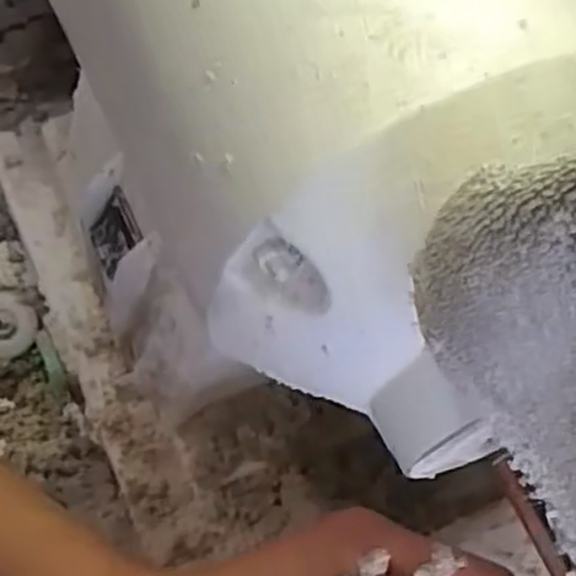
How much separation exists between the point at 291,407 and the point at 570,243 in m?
0.20

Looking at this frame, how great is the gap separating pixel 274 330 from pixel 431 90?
6.4 centimetres

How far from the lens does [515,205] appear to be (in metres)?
0.12

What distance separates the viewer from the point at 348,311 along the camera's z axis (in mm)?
186

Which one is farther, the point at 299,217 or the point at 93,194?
the point at 93,194

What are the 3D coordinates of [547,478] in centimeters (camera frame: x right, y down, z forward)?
(4.6, 3.4, 14.5)

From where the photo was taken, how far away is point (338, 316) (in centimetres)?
18.8

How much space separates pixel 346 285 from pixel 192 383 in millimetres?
113

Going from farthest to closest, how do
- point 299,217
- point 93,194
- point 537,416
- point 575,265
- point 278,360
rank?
point 93,194 → point 278,360 → point 299,217 → point 537,416 → point 575,265

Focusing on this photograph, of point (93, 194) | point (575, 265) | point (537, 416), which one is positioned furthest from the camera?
point (93, 194)

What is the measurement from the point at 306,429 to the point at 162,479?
0.198ft

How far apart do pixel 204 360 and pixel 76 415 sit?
0.490 feet

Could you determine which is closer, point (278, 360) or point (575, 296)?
point (575, 296)

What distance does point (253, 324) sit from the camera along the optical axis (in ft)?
0.66

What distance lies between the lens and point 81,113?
1.061 ft

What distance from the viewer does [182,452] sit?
30.8 centimetres

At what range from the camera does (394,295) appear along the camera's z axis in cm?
18.2

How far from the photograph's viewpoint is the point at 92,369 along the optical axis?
338 mm

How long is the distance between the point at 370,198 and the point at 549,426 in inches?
2.39

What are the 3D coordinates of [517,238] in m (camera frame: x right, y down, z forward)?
(0.033, -0.007, 0.123)

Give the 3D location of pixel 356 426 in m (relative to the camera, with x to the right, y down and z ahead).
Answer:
(0.026, 0.053, 0.310)

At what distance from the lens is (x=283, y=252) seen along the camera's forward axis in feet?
0.61

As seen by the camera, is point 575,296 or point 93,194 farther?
point 93,194
